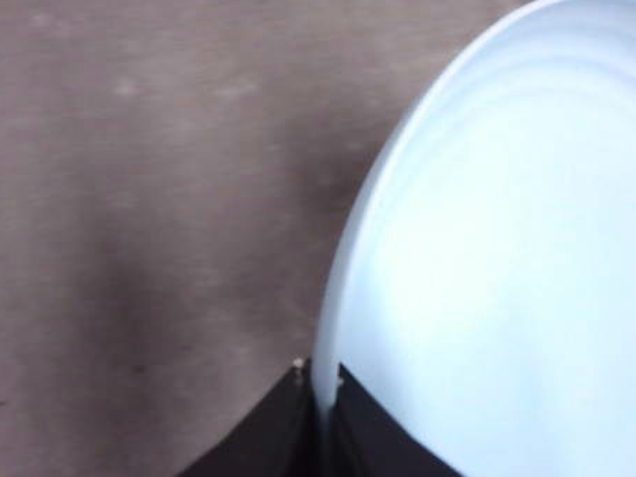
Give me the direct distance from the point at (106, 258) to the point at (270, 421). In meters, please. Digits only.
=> 0.312
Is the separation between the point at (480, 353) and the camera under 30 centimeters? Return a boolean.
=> True
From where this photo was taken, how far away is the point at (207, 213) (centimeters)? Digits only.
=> 41.0
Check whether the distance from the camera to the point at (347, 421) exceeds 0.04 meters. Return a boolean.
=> True
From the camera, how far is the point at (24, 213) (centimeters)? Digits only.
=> 39.2
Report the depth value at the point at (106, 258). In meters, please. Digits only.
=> 0.387
